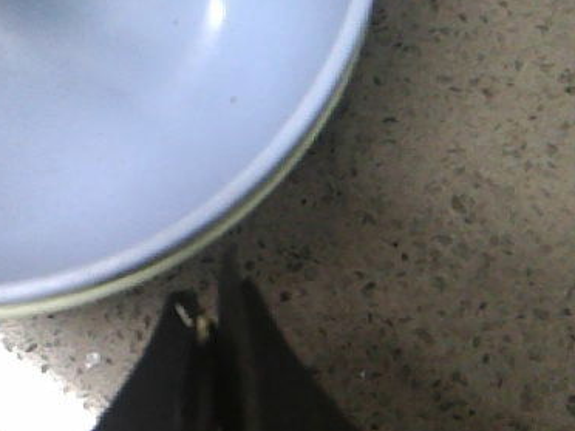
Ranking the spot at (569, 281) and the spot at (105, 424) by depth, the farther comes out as the spot at (569, 281).
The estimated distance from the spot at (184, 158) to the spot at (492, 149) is seven centimetres.
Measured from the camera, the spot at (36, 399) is sixteen centimetres away.
